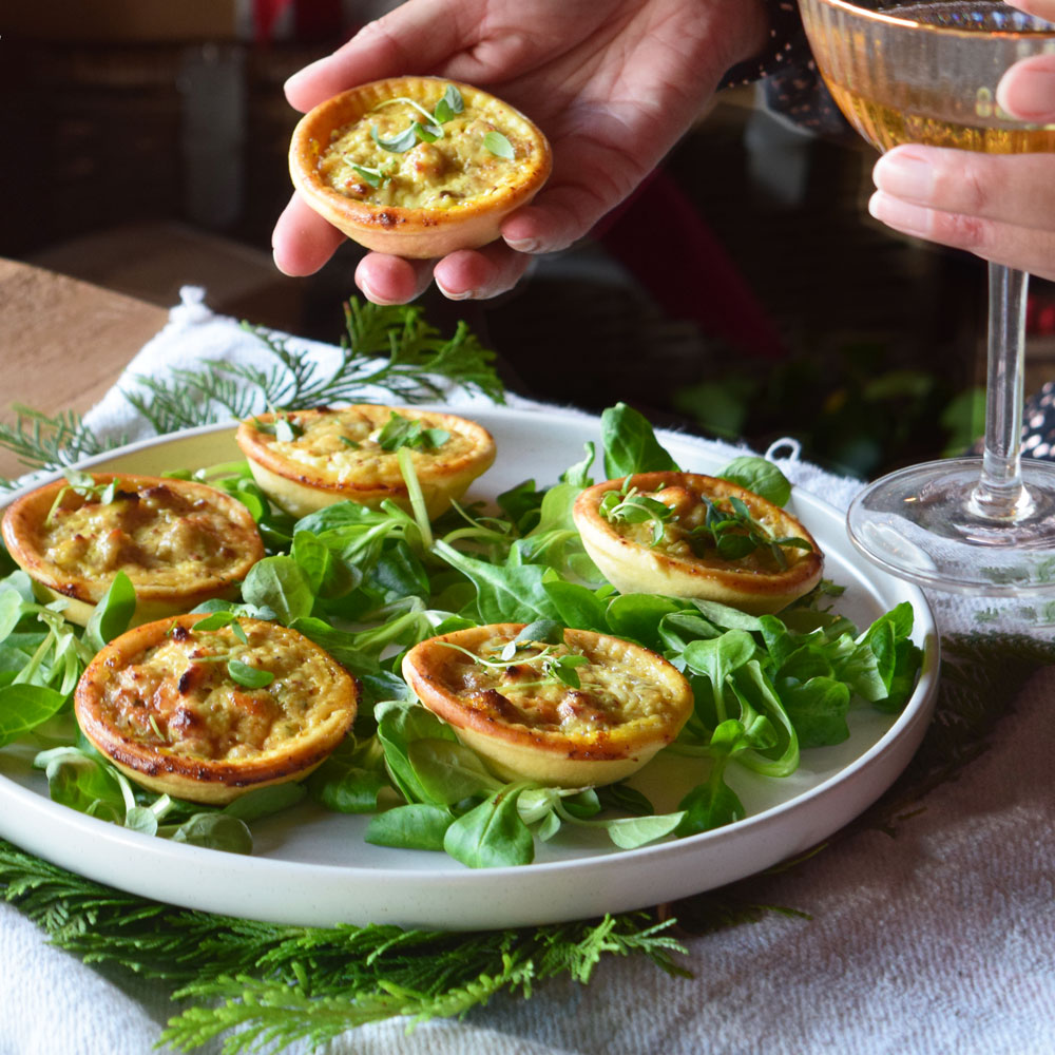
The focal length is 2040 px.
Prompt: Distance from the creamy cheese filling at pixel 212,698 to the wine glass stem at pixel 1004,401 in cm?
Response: 23.8 centimeters

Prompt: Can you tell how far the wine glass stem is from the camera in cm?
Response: 58.2 centimeters

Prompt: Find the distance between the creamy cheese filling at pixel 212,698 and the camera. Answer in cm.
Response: 53.2 centimeters

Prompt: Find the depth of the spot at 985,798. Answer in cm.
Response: 54.7 centimeters

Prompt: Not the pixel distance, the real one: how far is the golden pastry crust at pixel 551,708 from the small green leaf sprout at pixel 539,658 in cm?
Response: 1.7 centimeters

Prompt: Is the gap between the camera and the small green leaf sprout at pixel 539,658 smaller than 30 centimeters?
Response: no

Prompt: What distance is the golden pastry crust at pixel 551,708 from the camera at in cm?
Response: 52.5 centimeters

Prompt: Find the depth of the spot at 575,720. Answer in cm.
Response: 51.9 centimeters

